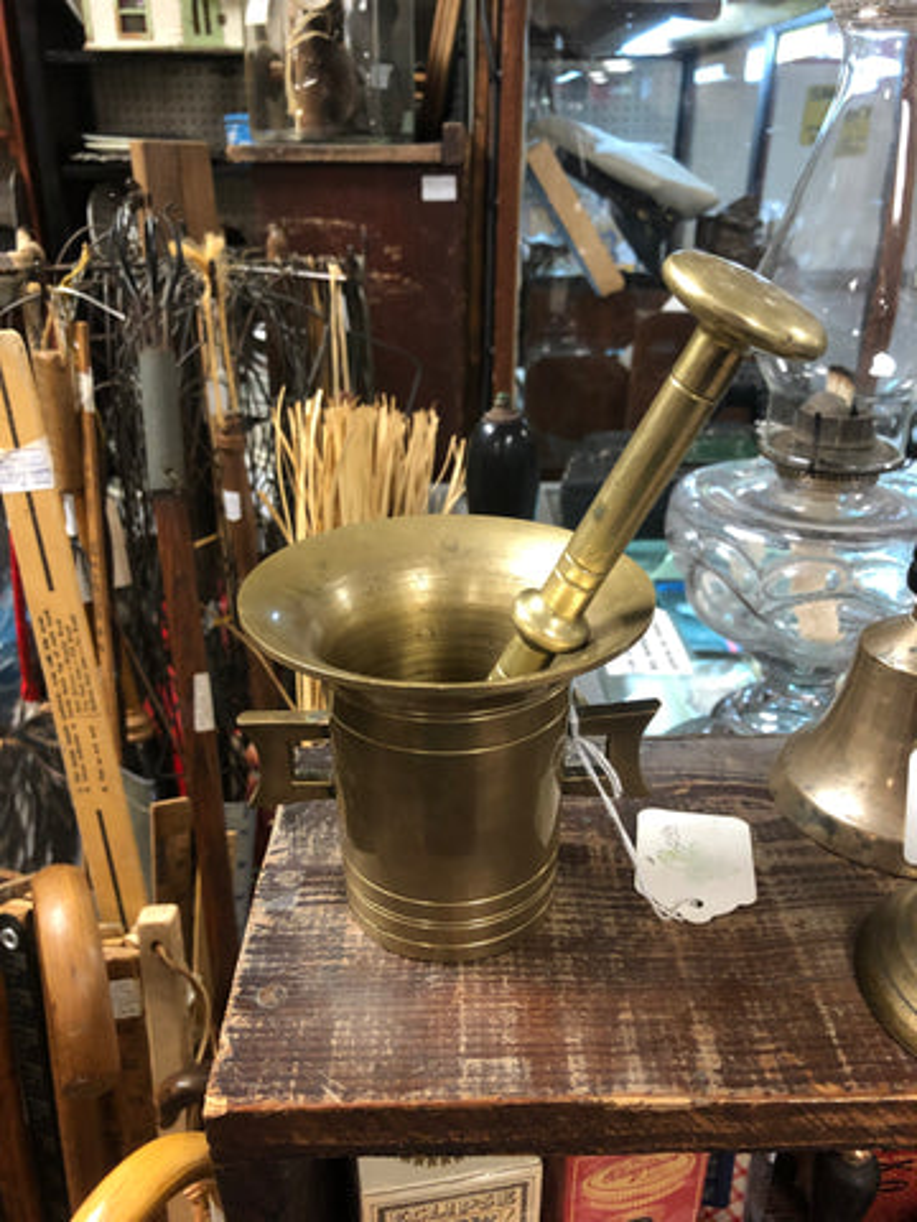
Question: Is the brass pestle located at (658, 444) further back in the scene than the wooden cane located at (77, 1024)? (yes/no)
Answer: no

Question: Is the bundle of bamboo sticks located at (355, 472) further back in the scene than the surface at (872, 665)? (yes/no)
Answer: yes

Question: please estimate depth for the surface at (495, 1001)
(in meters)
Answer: That's 0.441 m.

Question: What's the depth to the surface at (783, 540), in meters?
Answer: About 0.616 m.

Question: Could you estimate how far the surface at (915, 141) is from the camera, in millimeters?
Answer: Somewhere near 610 mm.

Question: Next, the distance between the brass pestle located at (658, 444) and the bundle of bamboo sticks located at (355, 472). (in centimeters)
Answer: Roughly 30.7 cm.

